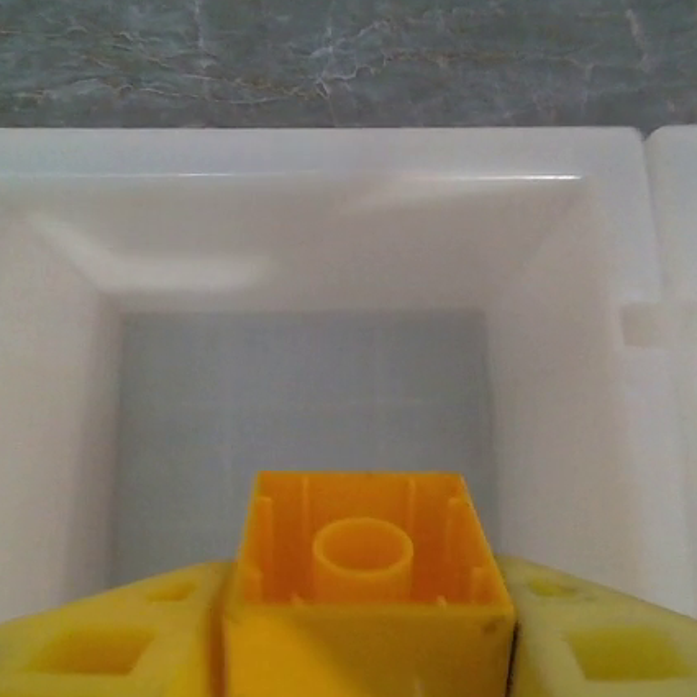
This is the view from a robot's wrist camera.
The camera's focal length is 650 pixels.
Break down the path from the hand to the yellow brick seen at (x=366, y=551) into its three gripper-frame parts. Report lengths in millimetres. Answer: Move 2 mm right, 10 mm up and 2 mm back.
